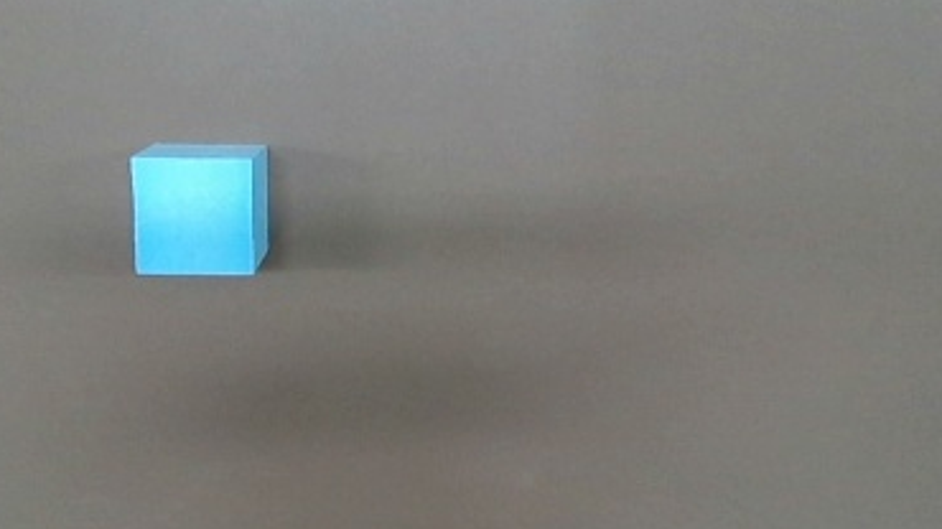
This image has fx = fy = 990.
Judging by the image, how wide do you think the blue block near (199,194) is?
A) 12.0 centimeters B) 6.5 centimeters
B
